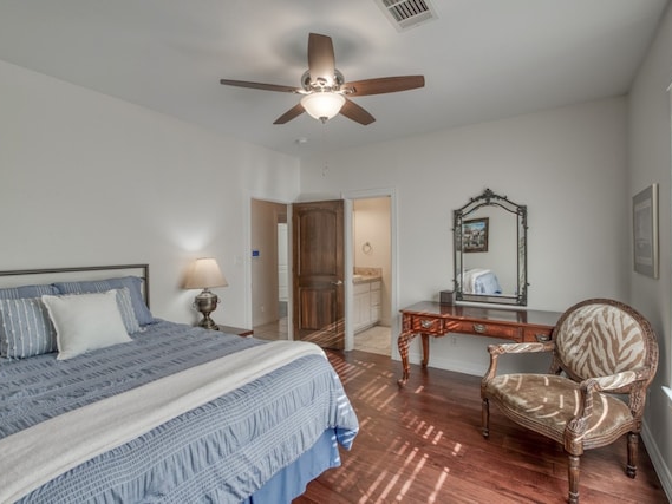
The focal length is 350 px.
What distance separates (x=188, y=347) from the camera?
2204 mm

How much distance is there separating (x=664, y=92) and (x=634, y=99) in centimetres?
88

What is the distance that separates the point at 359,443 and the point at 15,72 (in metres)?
3.61

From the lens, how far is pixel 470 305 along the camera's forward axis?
12.4ft

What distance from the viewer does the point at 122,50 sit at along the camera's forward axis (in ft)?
7.45

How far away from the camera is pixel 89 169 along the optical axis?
9.22 ft

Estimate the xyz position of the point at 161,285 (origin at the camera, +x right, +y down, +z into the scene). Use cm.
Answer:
(-169, 32, 332)

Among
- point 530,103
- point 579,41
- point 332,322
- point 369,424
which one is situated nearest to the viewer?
point 579,41

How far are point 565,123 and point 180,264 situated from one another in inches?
157

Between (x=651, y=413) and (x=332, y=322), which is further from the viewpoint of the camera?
(x=332, y=322)

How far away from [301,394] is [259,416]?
12.1 inches

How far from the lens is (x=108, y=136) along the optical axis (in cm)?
293

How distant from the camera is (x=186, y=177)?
3.54 m

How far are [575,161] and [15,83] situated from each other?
15.2 feet

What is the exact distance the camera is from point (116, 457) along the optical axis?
1120 millimetres

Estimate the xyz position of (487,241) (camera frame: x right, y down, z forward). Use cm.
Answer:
(160, -11, 372)

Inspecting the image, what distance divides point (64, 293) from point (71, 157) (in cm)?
108

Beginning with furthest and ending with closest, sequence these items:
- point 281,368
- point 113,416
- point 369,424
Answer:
point 369,424, point 281,368, point 113,416

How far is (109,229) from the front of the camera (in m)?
2.94

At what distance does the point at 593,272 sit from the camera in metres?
3.24

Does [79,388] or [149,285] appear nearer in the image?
[79,388]

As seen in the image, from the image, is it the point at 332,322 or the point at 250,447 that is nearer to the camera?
the point at 250,447

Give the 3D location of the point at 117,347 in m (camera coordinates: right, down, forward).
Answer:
(-1.40, 0.61, 2.19)
